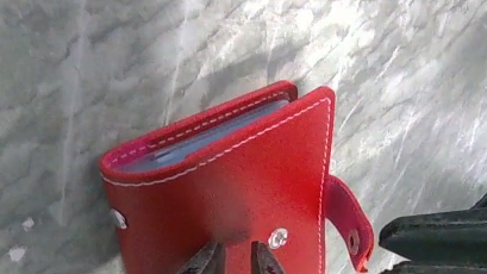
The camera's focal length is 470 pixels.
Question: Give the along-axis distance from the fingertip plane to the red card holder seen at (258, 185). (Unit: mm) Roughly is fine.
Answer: 14 mm

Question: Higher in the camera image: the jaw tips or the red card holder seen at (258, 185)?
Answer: the red card holder seen at (258, 185)

